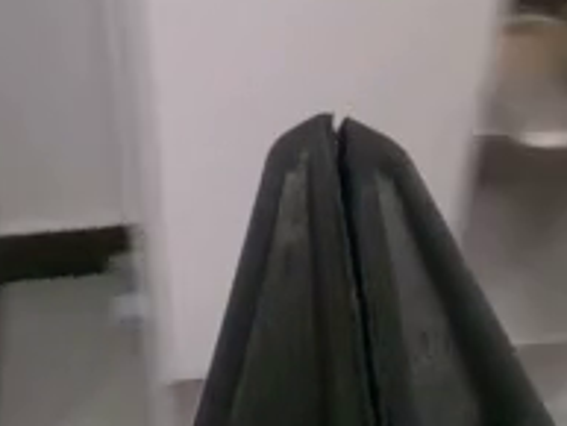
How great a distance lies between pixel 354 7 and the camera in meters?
0.656

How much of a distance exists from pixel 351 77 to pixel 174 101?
0.128 meters

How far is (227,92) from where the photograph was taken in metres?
0.686

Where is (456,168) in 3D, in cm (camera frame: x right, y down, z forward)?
(13.5, -3.5, 77.6)

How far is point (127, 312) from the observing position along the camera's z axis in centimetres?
114.9

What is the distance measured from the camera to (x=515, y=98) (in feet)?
2.871

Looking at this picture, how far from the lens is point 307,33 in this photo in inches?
26.13

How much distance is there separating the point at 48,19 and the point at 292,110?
1.192 ft

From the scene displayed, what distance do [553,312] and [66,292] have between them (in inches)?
21.86

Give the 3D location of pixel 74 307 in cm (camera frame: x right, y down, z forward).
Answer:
(-24.8, 11.1, 114.1)

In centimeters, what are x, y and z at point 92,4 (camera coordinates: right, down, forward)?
(-19.0, -20.5, 94.6)

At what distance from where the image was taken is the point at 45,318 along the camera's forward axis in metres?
1.127

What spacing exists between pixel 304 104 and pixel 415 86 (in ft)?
0.276

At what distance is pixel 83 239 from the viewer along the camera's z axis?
3.827ft

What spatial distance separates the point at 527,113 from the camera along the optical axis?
855mm

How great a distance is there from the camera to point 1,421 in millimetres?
1043
